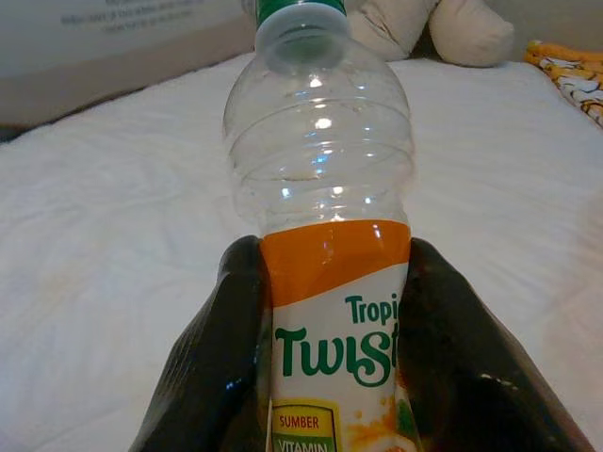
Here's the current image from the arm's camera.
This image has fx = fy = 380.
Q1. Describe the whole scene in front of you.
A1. My dark gripper fingers are on either side of a clear plastic bottle with a green cap and an orange and white Twist label. Behind it is a white cloth surface that looks like a bed, with pale cushion-like items at the back. There is a grey and brown surface with printed text at the upper left and some patterned yellow and orange fabric at the upper right.

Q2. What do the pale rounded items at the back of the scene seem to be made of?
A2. They look like soft, stuffed fabric, much like cushions or pillows.

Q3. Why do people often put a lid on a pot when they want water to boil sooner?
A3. A lid traps heat and steam, so less energy escapes and the water heats up faster.

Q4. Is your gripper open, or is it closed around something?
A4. Closed around something

Q5. Which of point <137, 182> and the bottle near <326, 234> is the camera farther from?
A5. Point <137, 182>

